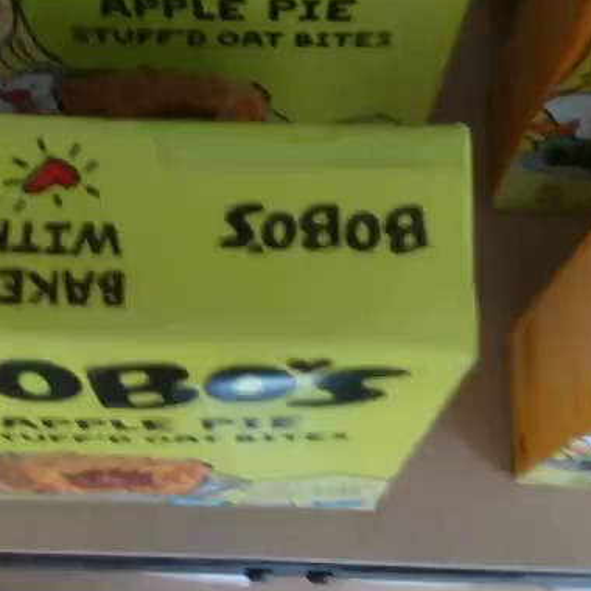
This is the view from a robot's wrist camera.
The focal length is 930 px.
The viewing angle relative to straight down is 19 deg.
